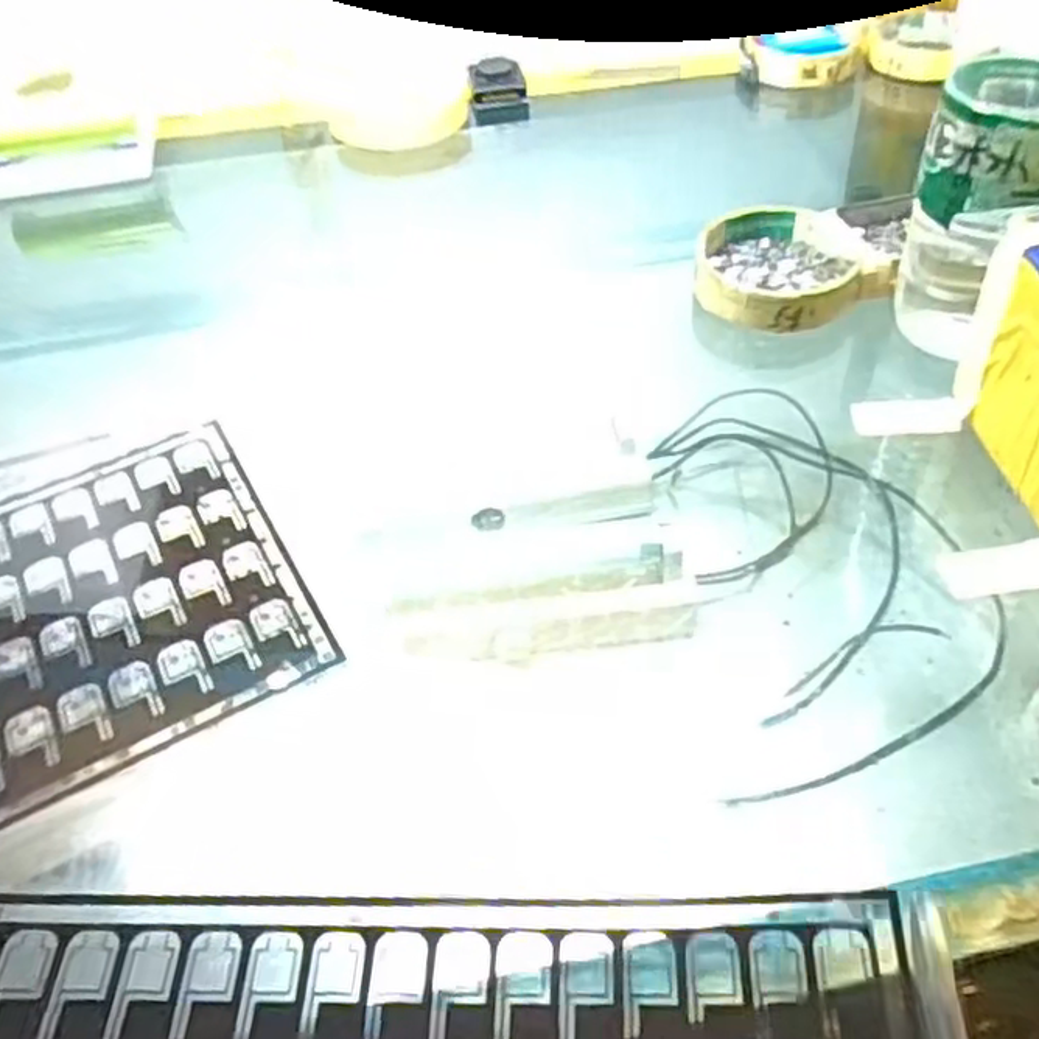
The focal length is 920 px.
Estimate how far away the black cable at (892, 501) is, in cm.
56.4
